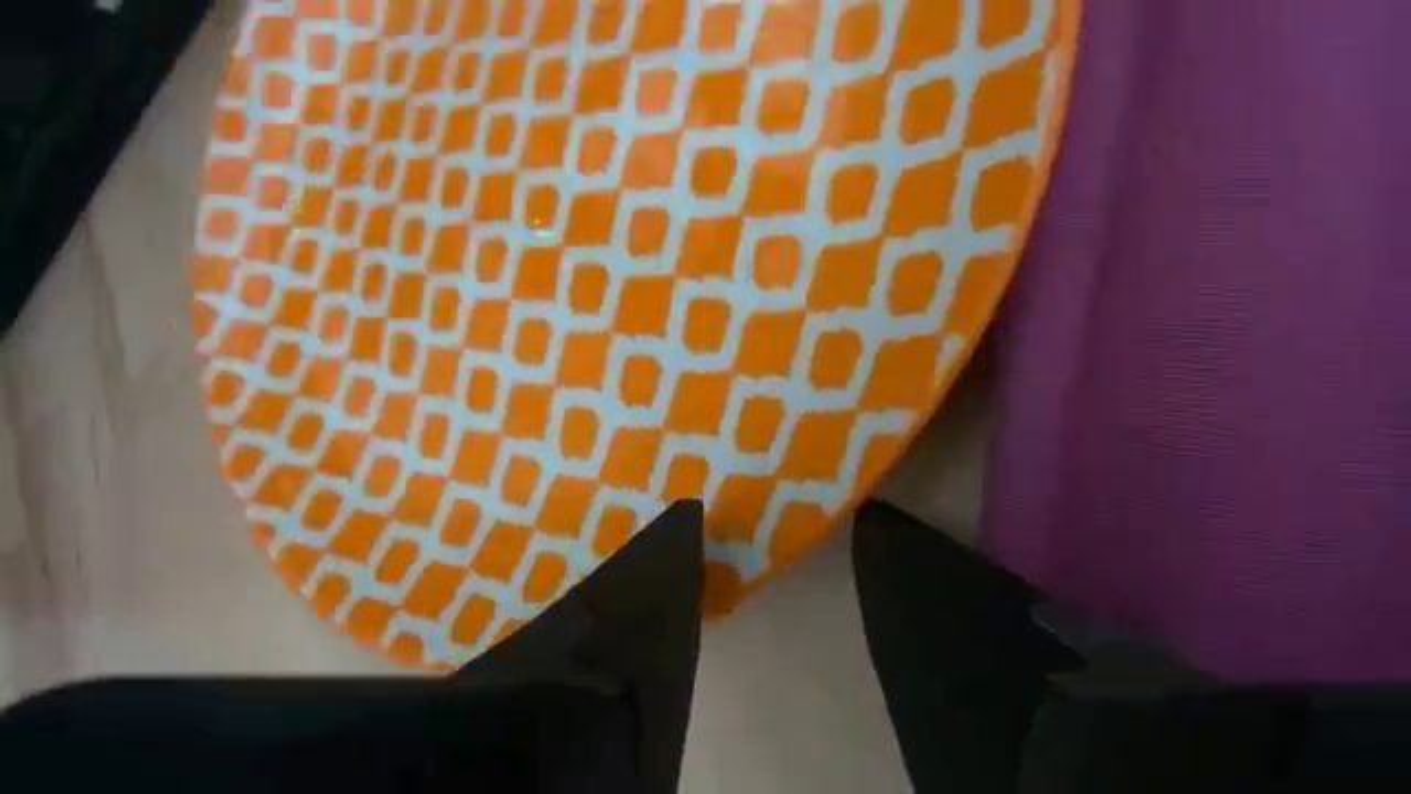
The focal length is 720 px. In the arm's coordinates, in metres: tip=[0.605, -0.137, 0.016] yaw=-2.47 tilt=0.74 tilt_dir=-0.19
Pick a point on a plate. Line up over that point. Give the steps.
Plate: at (609, 234)
Where the gripper would land: (775, 521)
Error right in the picture ~ -0.037 m
Error up in the picture ~ 0.056 m
Picture right, in the arm's axes = (cos(yaw), sin(yaw)) = (cos(-2.47), sin(-2.47)) = (-0.783, -0.622)
Picture up, in the arm's axes = (-sin(yaw), cos(yaw)) = (0.622, -0.783)
Move = error right * picture right + error up * picture up = -0.037 * (-0.783, -0.622) + 0.056 * (0.622, -0.783) = (0.064, -0.021) m
Target = tip + move = (0.605, -0.137) + (0.064, -0.021) = (0.669, -0.158) m
Distance to move = sqrt(0.064**2 + (-0.021)**2) = 0.067 m
Lined up before moving (within 0.02 m)? 0.067 >= 0.02, so no
